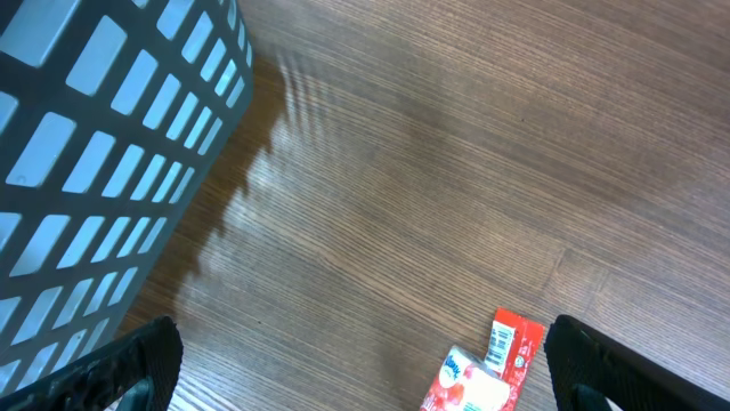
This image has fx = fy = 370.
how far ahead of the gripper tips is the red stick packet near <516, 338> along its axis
Something like 129 millimetres.
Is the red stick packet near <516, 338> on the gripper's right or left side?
Confirmed: right.
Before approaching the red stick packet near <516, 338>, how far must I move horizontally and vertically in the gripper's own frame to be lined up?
Shift 110 millimetres to the right and 133 millimetres down.
